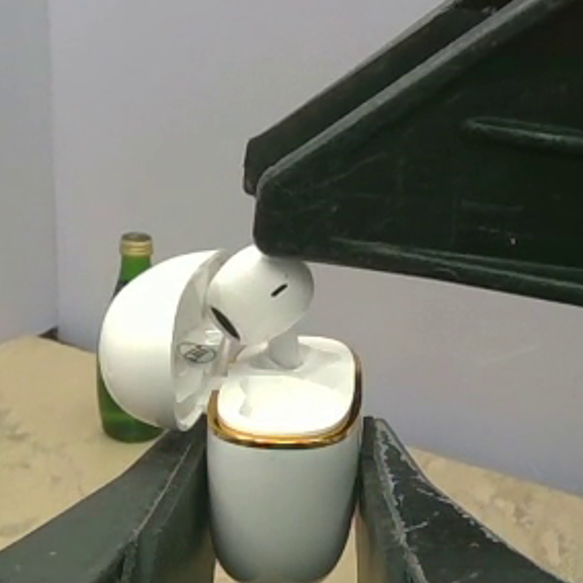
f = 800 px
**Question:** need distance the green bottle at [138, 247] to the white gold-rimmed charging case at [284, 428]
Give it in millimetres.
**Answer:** Around 594 millimetres.

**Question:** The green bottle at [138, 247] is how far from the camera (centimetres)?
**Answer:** The green bottle at [138, 247] sits about 67.9 centimetres away.

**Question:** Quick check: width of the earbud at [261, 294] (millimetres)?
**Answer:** Around 15 millimetres across.

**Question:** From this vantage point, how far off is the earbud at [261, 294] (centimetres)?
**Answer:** Around 12.5 centimetres.

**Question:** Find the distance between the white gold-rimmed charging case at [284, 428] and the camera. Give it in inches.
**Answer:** About 4.3 inches from the camera.

